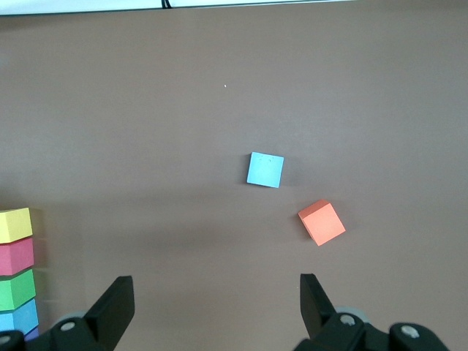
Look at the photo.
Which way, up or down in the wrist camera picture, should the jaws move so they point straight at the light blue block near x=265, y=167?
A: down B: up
B
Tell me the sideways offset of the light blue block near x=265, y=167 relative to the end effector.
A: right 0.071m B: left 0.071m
A
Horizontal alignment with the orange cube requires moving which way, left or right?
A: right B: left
A
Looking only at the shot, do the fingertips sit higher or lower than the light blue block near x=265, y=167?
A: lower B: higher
A
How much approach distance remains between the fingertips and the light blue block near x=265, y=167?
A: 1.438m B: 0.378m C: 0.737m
B
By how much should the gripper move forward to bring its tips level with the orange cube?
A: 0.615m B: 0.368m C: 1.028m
B
